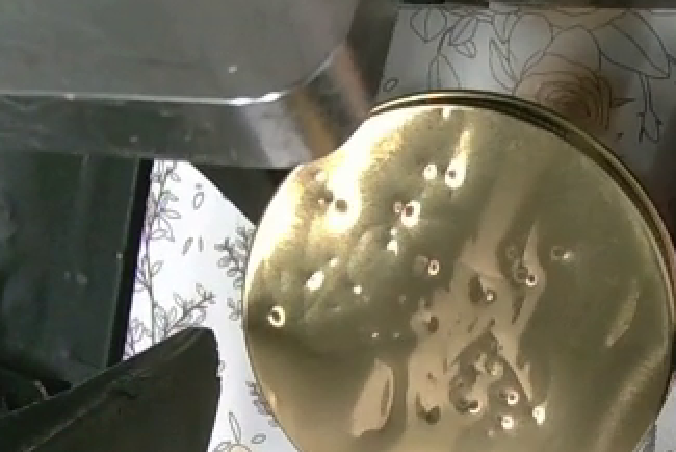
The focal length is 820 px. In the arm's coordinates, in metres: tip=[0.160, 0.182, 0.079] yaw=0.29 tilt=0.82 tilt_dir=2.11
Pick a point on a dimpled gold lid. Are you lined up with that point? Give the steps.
Dimpled gold lid: pixel (464, 307)
Spot straight below the gripper: (446, 347)
Error right in the picture ≈ 0.003 m
Error up in the picture ≈ 0.007 m
Picture right, in the arm's axes = (cos(yaw), sin(yaw)) = (cos(0.29), sin(0.29)) = (0.958, 0.286)
Picture up, in the arm's axes = (-sin(yaw), cos(yaw)) = (-0.286, 0.958)
Move = error right × picture right + error up × picture up = 0.003 × (0.958, 0.286) + 0.007 × (-0.286, 0.958) = (0.001, 0.008) m
Target = tip + move = (0.160, 0.182) + (0.001, 0.008) = (0.161, 0.190) m
Distance to move = √(0.001² + 0.008²) = 0.008 m
Lined up (within 0.02 m)? 0.008 < 0.02, so yes
